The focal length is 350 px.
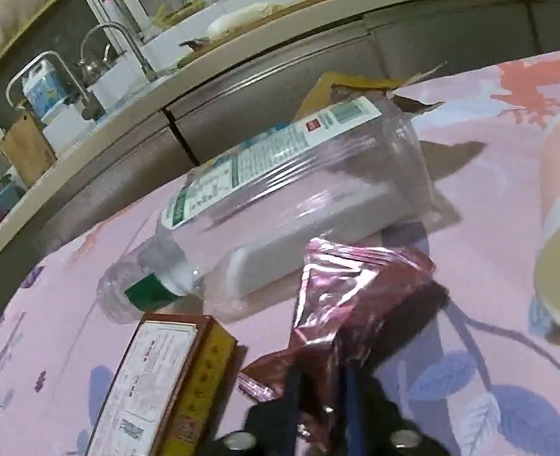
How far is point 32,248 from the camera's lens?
0.68 metres

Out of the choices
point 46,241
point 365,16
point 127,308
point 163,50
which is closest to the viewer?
point 127,308

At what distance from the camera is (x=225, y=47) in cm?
51.4

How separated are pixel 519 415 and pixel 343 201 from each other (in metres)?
0.12

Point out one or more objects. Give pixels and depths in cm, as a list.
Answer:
- carton (153,396): 12.9 cm
- crumpled red foil wrapper (354,289): 12.4 cm

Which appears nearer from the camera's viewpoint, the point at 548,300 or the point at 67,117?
the point at 548,300

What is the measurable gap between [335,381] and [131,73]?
1134 mm

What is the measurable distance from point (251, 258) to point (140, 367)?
3.05 inches

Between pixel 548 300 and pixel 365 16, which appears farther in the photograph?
pixel 365 16

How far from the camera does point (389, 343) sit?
0.12m

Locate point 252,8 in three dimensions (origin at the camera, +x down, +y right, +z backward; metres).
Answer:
(-0.585, -0.091, -0.774)

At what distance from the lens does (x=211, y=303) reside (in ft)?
0.66

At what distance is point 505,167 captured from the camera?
167 millimetres

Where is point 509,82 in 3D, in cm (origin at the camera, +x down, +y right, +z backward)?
(-14.8, 20.3, -24.7)

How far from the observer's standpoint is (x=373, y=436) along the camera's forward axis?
6.9 centimetres

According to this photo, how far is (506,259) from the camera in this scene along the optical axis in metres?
0.12

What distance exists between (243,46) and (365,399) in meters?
0.56

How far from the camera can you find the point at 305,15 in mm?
495
